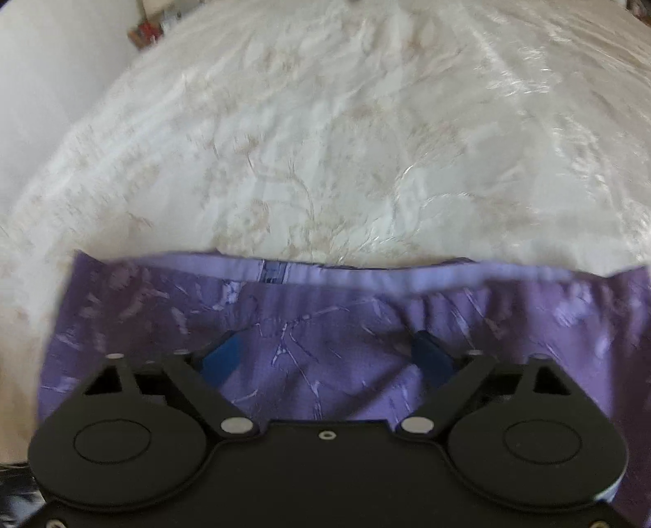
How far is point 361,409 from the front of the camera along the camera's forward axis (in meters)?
0.136

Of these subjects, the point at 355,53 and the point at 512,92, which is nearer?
the point at 512,92

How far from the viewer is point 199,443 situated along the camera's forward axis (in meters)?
0.049

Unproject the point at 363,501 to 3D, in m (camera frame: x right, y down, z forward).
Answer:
(0.006, 0.037, 0.037)

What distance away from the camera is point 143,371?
7.6 centimetres

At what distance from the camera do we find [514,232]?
16.4cm

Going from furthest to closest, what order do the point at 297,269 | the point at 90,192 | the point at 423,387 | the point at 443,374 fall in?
1. the point at 90,192
2. the point at 297,269
3. the point at 423,387
4. the point at 443,374

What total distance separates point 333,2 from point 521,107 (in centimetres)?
51.8

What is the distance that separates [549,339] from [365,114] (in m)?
0.237

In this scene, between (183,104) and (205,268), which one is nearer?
(205,268)

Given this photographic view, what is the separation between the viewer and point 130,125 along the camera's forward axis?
0.388 metres

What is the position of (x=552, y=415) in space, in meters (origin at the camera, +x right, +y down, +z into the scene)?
(0.051, 0.034, 0.048)

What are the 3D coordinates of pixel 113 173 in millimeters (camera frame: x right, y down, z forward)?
(-284, -121, 326)

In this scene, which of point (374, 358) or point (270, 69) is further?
point (270, 69)

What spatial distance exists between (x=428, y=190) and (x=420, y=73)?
17.8cm

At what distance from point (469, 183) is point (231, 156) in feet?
0.685

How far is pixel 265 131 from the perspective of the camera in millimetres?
276

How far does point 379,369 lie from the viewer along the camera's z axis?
0.145 metres

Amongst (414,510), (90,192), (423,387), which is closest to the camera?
(414,510)

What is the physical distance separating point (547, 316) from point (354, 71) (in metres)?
0.321

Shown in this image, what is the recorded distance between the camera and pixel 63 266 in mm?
267

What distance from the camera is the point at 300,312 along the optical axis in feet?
0.564

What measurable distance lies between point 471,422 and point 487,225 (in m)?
0.149
